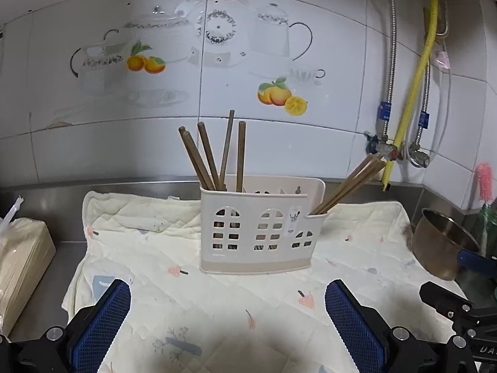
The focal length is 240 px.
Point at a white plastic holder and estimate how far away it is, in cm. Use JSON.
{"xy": [261, 230], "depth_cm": 34.5}
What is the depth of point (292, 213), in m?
0.336
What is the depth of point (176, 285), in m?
0.348
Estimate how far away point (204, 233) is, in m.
0.347
